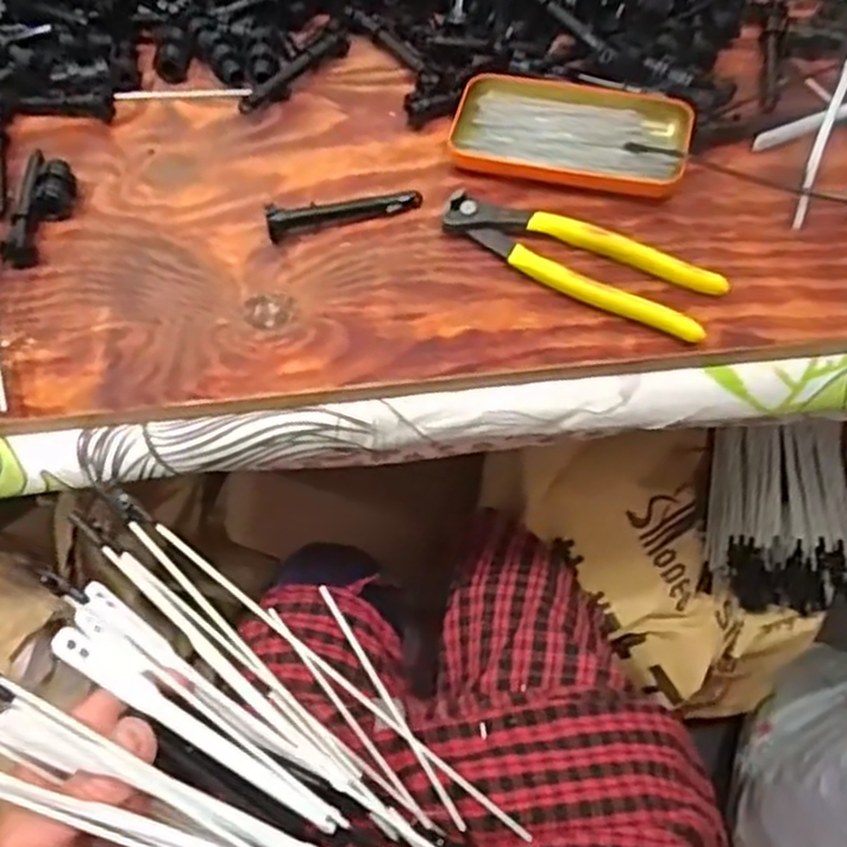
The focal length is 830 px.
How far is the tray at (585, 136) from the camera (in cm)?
52.7
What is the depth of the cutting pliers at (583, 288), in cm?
48.2
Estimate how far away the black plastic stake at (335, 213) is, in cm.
50.5
